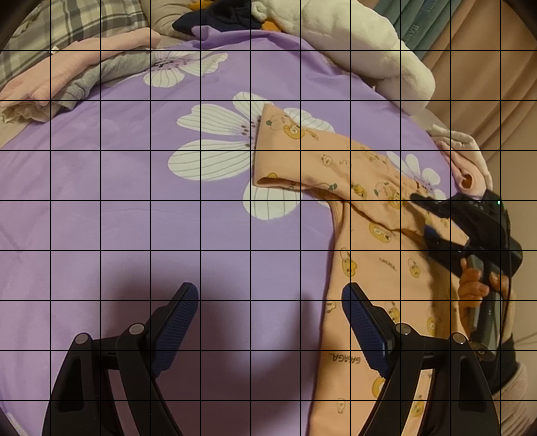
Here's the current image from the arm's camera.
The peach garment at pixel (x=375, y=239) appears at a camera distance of 20.8 cm.
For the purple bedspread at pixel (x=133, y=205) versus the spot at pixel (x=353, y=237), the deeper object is the spot at pixel (x=353, y=237).
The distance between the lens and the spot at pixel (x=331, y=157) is 26.5 cm.
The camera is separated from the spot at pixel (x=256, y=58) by 34.2 cm.
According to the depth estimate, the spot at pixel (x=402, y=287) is 18.7 cm from the camera.
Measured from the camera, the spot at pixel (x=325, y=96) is 40.6 cm away.
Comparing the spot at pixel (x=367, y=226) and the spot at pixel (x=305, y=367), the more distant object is the spot at pixel (x=367, y=226).
